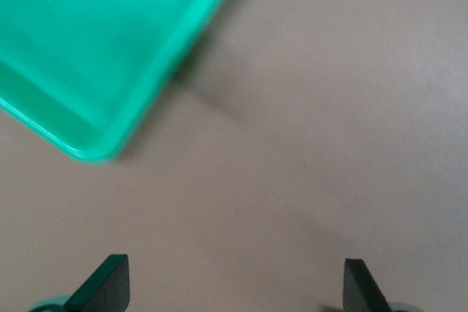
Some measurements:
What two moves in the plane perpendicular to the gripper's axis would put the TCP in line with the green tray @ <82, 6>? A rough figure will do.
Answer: 5 in left and 6 in up.
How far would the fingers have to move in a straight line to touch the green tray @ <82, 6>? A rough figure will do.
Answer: About 9 in.
